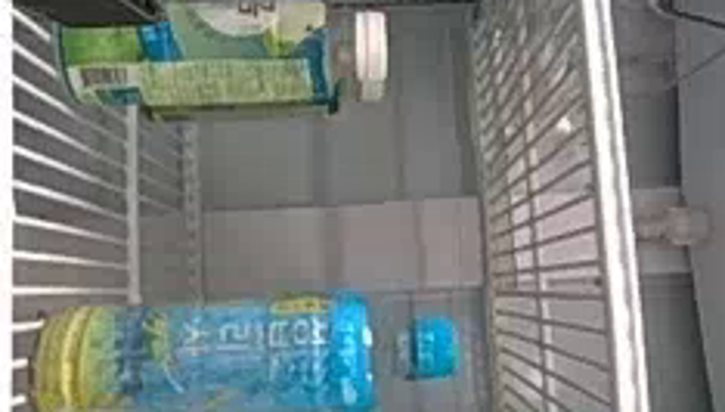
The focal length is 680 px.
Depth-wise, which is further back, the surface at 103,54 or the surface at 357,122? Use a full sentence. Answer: Comparing the surface at 357,122 and the surface at 103,54, the more distant object is the surface at 357,122.
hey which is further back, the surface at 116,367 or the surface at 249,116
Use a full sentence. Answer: In this photo, of the surface at 116,367 and the surface at 249,116, the more distant one is the surface at 249,116.
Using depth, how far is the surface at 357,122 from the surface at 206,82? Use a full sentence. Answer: Between the surface at 357,122 and the surface at 206,82, the distance is 11.7 inches.
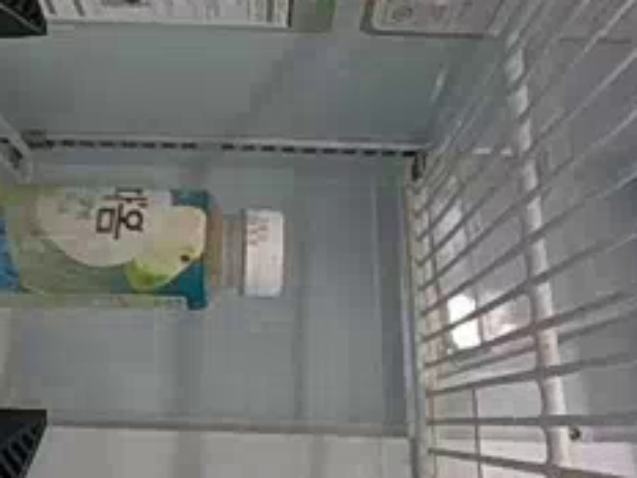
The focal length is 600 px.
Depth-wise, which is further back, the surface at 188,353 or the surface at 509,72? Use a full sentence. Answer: Comparing the surface at 509,72 and the surface at 188,353, the more distant object is the surface at 188,353.
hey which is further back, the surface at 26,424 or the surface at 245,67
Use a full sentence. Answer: In this photo, of the surface at 26,424 and the surface at 245,67, the more distant one is the surface at 245,67.
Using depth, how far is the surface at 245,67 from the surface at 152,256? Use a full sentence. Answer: Between the surface at 245,67 and the surface at 152,256, the distance is 5.2 inches.
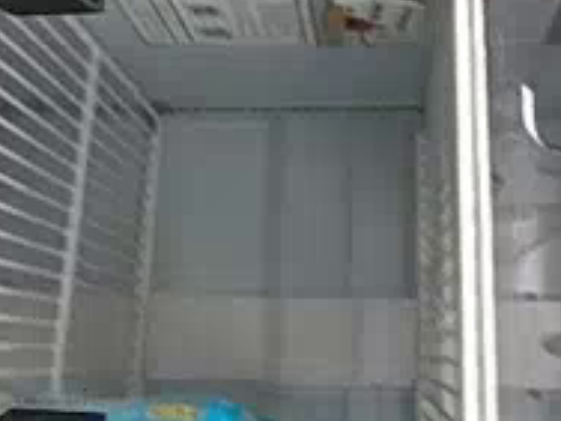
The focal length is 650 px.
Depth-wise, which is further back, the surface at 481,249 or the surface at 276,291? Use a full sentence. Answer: Comparing the surface at 276,291 and the surface at 481,249, the more distant object is the surface at 276,291.
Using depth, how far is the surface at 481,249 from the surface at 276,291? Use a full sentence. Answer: Between the surface at 481,249 and the surface at 276,291, the distance is 15.4 inches.
